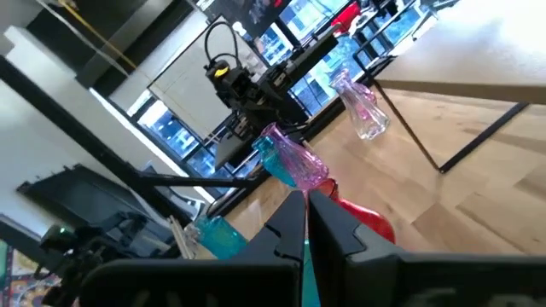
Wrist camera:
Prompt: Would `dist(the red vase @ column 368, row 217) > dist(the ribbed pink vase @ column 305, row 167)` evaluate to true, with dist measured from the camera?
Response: No.

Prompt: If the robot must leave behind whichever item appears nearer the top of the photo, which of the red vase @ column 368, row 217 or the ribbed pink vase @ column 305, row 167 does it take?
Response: The red vase.

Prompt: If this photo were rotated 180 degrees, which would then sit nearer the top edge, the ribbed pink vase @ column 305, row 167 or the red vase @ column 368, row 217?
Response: The red vase.

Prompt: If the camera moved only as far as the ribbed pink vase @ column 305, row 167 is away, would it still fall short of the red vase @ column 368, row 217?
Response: No.

